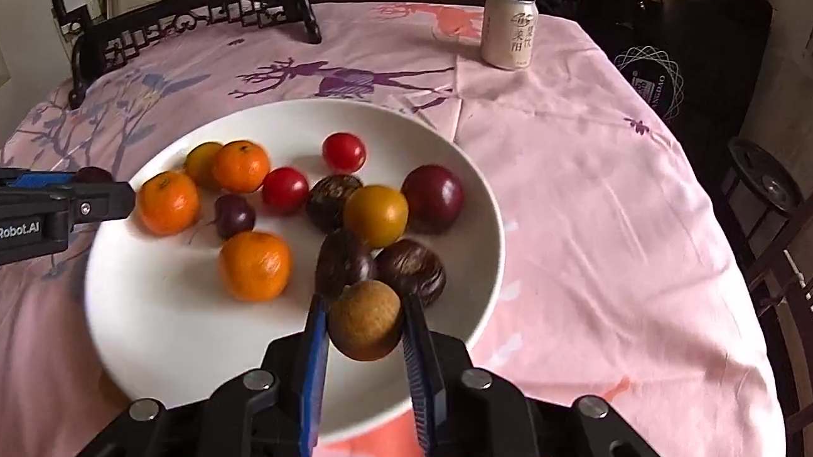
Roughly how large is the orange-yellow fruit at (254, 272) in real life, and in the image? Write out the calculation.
Physical size: about 3.7 cm
Edge pixels: (254, 231), (254, 301)
Apparent size = 301 - 231 = 70 px
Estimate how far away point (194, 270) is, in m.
0.224
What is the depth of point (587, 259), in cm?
21.9
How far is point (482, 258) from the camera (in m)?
0.199
